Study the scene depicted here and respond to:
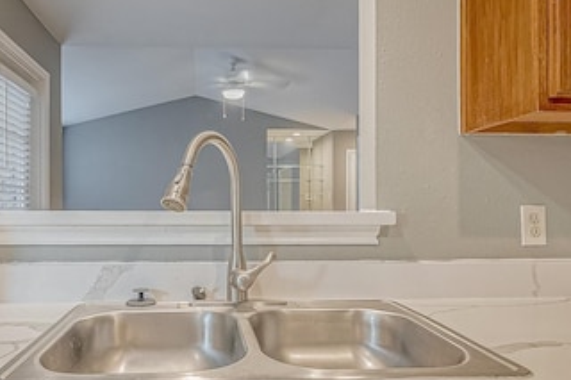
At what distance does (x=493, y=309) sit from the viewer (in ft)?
4.22

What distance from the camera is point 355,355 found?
4.08ft

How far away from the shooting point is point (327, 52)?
3076mm

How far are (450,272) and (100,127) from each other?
3675 millimetres

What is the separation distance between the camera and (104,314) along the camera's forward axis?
114cm

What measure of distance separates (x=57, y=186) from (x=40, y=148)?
297mm

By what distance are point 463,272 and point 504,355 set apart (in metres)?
0.50

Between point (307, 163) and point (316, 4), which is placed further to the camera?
point (307, 163)

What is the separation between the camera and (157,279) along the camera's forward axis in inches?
50.3

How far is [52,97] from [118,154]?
5.91 ft

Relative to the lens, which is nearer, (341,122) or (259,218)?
(259,218)

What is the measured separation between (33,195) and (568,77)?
2312 millimetres

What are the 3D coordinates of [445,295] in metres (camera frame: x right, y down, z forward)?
(0.40, 0.27, 1.40)

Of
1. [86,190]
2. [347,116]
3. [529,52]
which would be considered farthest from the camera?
[86,190]

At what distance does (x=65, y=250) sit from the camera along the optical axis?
1.25 m

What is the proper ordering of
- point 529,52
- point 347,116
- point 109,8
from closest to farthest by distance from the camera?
point 529,52 < point 109,8 < point 347,116

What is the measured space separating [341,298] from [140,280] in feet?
1.67

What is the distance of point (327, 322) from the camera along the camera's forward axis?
1259mm

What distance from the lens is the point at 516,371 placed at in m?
0.82

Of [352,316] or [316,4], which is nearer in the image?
[352,316]

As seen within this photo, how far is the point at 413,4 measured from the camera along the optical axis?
142 centimetres

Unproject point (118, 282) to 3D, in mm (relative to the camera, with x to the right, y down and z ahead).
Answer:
(-418, 232, 1257)

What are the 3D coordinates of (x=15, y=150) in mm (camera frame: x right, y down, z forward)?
(-1276, -185, 2327)
